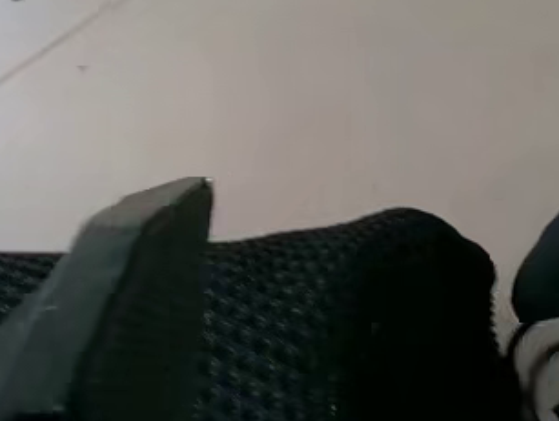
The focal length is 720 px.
Prompt: How far does the spot at pixel [148, 287] lie from the point of view of this shot?
A. 5.3 inches B. 3.0 inches
Response: B

Prompt: Verify: the spot at pixel [46, 19] has smaller depth from the camera than the spot at pixel [539, 350].
A. No B. Yes
Response: A

Prompt: I want to know how far the spot at pixel [345, 389] is from the camera.
A. 3.2 inches B. 5.3 inches
Response: B

Prompt: What is the direct line distance between the spot at pixel [539, 350] and the spot at pixel [352, 236]?
A. 1.2 inches B. 2.4 inches C. 5.0 inches D. 0.6 inches
Response: B

Prompt: So how far away from us is the spot at pixel [259, 369] in this picture?
A. 5.3 inches B. 1.8 inches C. 3.1 inches D. 1.0 inches
Response: A

